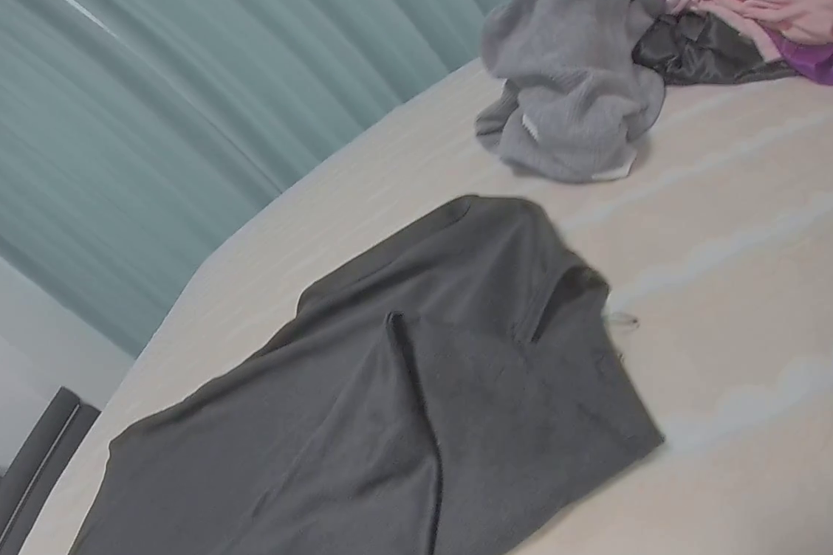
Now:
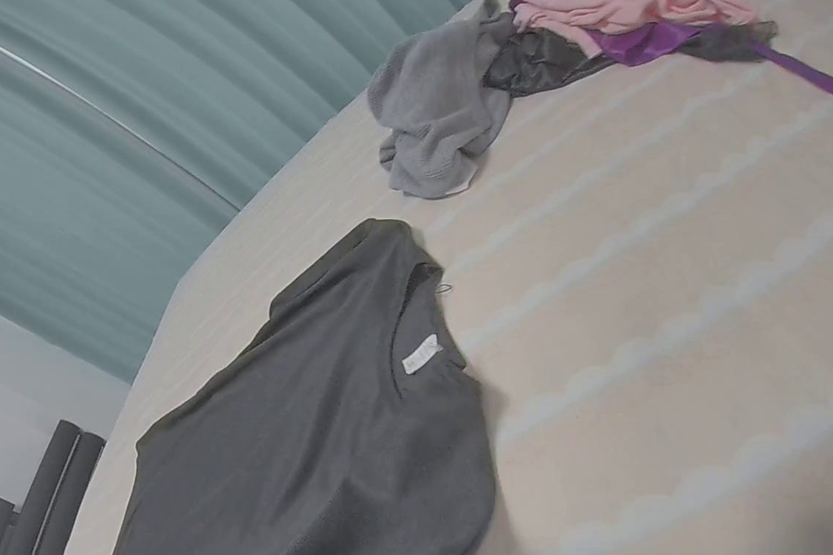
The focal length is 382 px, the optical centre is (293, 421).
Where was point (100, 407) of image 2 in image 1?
[103, 384]
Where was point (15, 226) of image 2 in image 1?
[44, 179]
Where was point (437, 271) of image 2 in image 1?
[599, 286]
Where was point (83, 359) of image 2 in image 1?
[96, 328]
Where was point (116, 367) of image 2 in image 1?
[126, 342]
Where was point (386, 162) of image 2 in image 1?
[487, 135]
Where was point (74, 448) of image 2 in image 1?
[71, 419]
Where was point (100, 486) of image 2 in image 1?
[69, 481]
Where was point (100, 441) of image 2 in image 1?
[94, 419]
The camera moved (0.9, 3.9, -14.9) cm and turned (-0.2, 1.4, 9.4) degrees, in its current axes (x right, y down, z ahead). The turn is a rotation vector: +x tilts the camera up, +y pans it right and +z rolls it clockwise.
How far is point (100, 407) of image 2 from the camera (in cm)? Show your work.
Match in image 1: (103, 384)
Lens distortion: too large to triangulate
Depth ≈ 253.9 cm
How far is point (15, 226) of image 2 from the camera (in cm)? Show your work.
Match in image 1: (44, 179)
Lens distortion: too large to triangulate
Depth ≈ 165.2 cm
